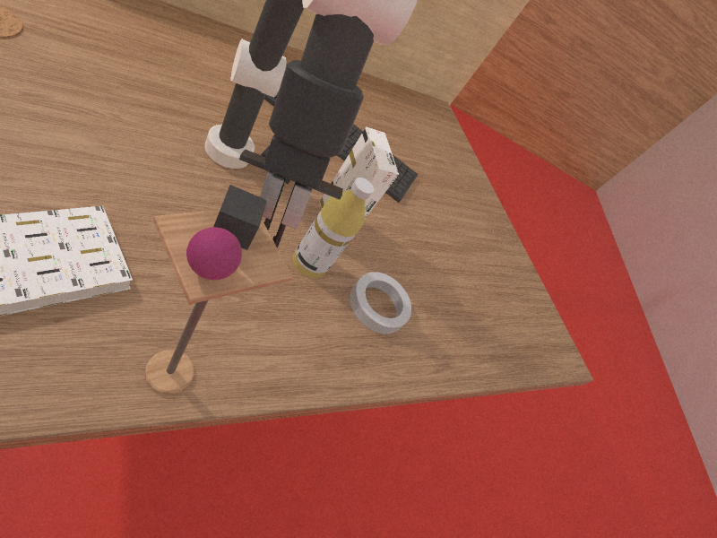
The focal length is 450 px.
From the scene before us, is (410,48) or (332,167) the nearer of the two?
(332,167)

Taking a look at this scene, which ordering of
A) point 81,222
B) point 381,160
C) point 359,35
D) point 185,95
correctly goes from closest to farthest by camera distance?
point 359,35 < point 81,222 < point 381,160 < point 185,95

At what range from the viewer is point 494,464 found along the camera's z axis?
1.788 metres

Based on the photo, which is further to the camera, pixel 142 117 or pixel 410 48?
pixel 410 48

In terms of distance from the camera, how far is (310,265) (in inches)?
28.71

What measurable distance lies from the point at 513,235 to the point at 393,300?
1.671 feet

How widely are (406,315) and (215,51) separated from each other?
71.7 cm

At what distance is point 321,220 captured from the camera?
67.3 cm

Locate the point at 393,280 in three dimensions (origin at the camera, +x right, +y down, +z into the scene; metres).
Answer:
(0.062, 0.020, 0.809)

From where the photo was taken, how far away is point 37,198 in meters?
0.599

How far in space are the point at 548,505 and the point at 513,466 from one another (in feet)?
0.637

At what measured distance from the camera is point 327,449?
58.74 inches

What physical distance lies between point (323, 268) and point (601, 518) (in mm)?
1917

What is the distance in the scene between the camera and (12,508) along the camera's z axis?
3.429ft

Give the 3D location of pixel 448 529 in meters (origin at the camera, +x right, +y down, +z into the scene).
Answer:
(0.310, 0.897, 1.539)

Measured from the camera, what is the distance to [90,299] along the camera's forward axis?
559 millimetres

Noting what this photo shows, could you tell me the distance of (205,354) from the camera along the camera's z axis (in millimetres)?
590
